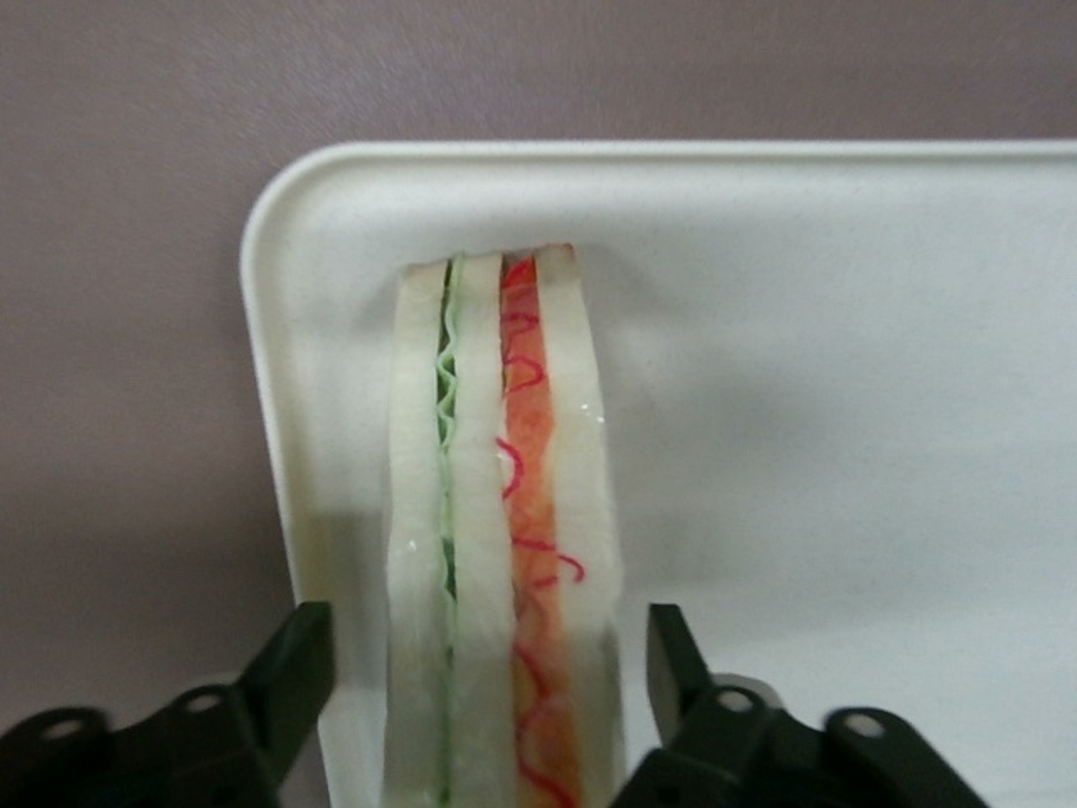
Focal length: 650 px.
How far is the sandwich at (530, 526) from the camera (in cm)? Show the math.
Real size ≈ 5.0 cm
Opposite edges: (389, 526), (615, 526)
Size in pixels = 615 - 389 = 226 px
Depth = focal length · real size / size in pixels = 650 · 5.0 / 226 = 14.4 cm
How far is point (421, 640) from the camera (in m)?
0.134
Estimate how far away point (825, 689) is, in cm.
24.1
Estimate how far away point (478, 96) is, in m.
0.170
